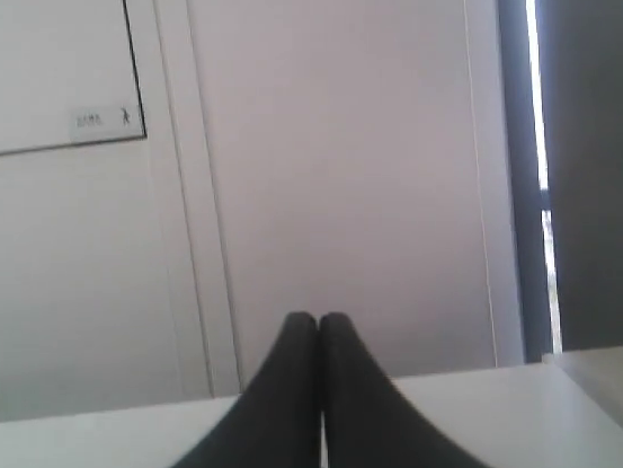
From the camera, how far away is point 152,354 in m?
1.077

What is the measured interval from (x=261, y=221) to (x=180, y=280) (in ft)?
0.624

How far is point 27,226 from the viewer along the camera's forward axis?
1038 mm

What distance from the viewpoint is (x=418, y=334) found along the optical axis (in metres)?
1.058

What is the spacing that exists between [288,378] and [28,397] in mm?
1178

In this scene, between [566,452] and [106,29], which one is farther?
[106,29]

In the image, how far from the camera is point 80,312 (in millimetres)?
1067

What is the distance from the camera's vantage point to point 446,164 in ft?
3.291

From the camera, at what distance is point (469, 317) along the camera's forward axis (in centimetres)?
105.3

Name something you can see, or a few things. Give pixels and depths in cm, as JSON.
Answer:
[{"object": "small label", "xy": [103, 117], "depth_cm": 99.9}]

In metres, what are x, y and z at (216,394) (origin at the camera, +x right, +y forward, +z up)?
(-0.181, 1.084, -0.306)

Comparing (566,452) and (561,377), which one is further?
(561,377)

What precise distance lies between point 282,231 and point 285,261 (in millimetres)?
56

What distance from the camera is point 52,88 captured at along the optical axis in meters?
0.990

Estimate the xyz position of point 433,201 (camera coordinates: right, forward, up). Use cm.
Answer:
(22.2, 101.5, 6.0)

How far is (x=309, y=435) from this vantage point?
0.086m

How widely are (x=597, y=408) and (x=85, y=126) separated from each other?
35.57 inches
